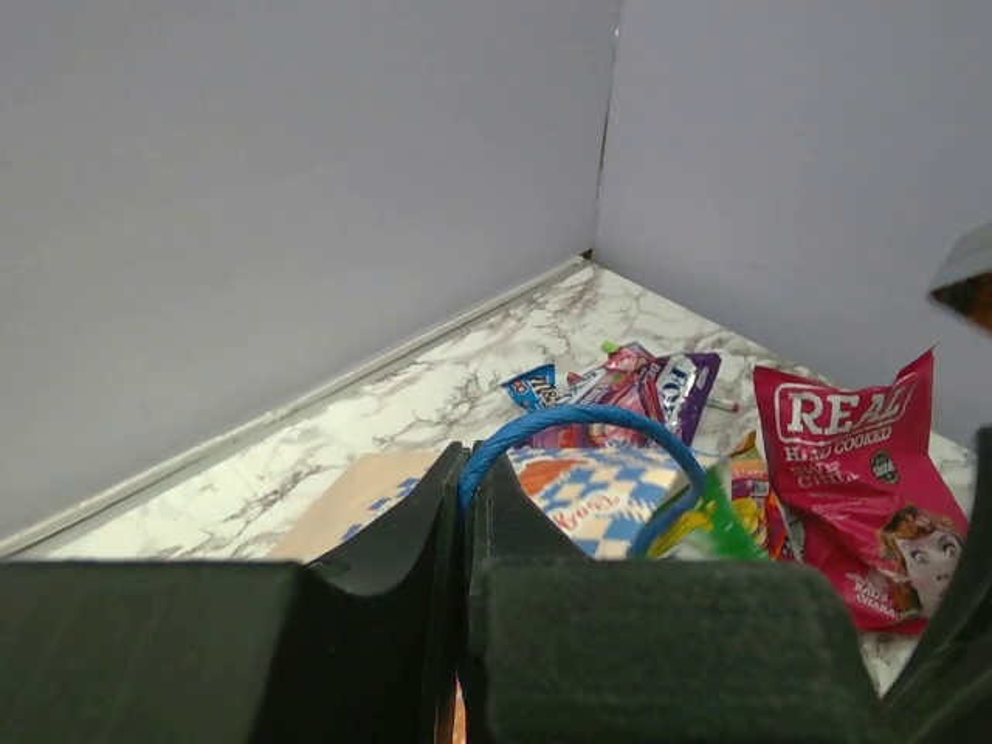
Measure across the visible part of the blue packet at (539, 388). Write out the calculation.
True span ~ 5.0 cm
Edges: (513, 400), (555, 382)
Span in pixels = sqrt((555 - 513)**2 + (400 - 382)**2) = 46 px
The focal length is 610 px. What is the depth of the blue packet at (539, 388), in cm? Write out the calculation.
Distance from the camera = focal length * true span / span in pixels = 610 * 5.0 / 46 = 66.3 cm
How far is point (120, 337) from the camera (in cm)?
52.7
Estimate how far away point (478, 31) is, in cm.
63.2
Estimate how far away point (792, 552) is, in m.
0.525
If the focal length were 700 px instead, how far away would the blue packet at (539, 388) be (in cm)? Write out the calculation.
Distance from the camera = focal length * true span / span in pixels = 700 * 5.0 / 46 = 76.1 cm
